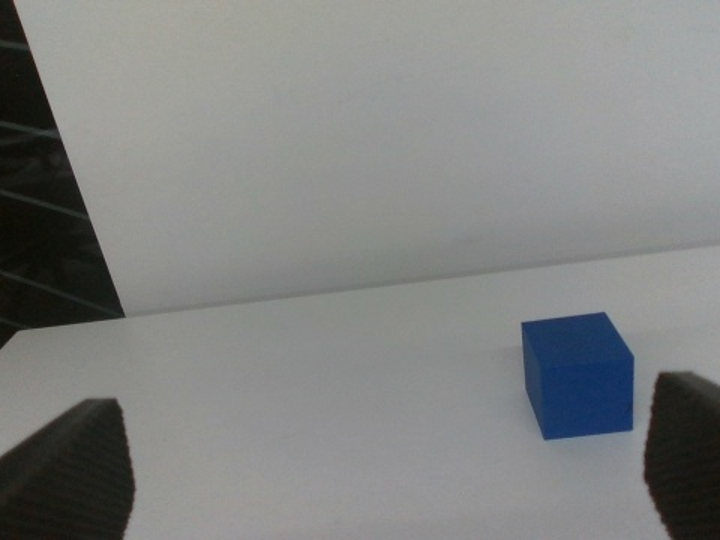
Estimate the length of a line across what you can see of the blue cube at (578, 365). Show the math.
True size ~ 6.7 cm
Edges: (573, 317), (587, 435)
Size in the image = sqrt((587 - 573)**2 + (435 - 317)**2) = 119 px
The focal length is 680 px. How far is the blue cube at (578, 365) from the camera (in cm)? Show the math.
Depth = focal length * true size / size in the image = 680 * 6.7 / 119 = 38.3 cm
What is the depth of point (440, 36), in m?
0.551
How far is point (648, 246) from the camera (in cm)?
63.0
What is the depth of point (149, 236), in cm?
63.0
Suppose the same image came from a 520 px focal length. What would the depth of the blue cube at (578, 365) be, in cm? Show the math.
Depth = focal length * true size / size in the image = 520 * 6.7 / 119 = 29.3 cm
